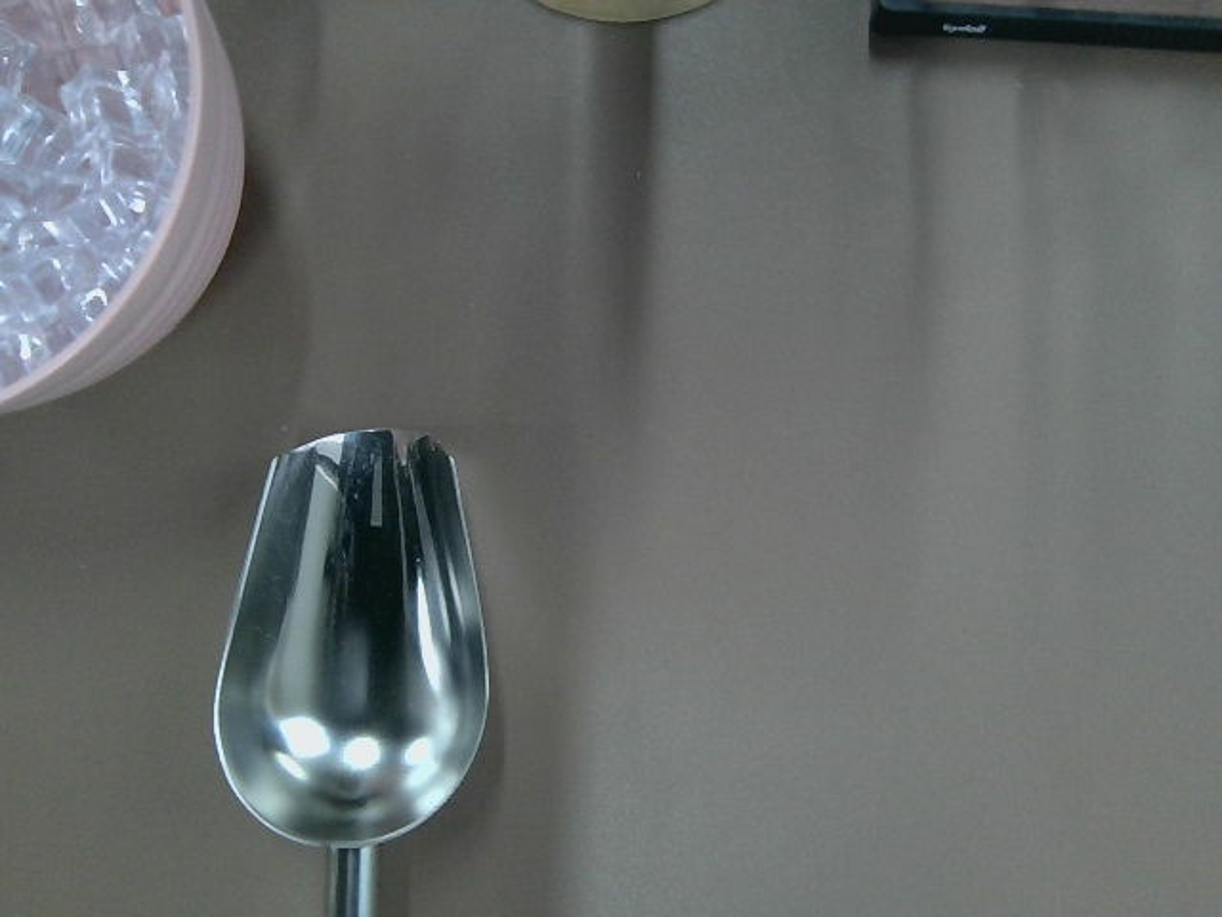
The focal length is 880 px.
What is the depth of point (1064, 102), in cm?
34.1
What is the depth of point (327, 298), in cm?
35.5
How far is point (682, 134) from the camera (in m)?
0.349
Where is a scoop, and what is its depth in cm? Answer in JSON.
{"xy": [354, 648], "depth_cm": 32.1}
